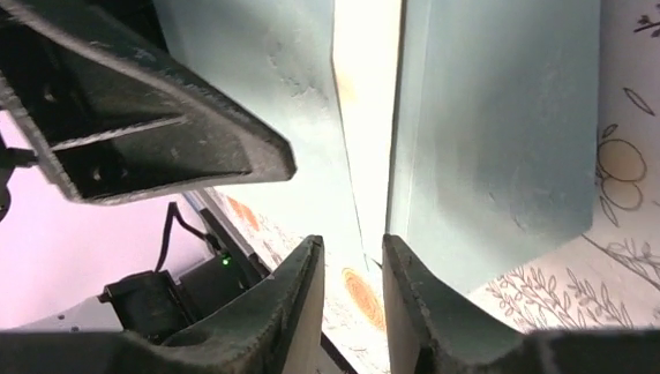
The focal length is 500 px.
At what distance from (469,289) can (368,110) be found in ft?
0.23

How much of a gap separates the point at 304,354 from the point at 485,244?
69 millimetres

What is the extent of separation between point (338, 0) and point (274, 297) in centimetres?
8.9

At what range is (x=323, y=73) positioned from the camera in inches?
6.47

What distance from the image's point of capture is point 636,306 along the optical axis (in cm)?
11.1

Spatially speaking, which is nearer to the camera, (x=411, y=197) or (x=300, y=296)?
(x=300, y=296)

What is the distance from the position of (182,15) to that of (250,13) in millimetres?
37

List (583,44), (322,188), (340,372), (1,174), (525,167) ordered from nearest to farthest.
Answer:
(583,44)
(525,167)
(322,188)
(1,174)
(340,372)

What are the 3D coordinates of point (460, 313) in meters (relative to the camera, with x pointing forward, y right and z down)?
(0.085, 0.023, 0.022)

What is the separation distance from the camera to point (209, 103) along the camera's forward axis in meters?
0.14

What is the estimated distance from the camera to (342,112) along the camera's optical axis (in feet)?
0.56

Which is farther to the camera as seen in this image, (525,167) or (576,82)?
(525,167)

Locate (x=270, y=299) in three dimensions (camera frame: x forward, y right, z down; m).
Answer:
(0.095, -0.011, 0.021)

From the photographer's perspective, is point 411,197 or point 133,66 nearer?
point 133,66

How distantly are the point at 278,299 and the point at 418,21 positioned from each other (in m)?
0.08

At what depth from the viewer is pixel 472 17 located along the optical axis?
0.11m

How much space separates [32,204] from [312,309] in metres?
0.72

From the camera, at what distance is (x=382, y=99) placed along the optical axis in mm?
154

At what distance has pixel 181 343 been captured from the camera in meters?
0.07

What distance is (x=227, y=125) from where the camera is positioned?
146 millimetres

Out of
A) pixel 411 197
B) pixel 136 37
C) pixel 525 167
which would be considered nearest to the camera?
pixel 525 167

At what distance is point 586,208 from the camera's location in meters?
0.11

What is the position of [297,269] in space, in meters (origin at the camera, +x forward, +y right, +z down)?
(0.113, -0.007, 0.018)
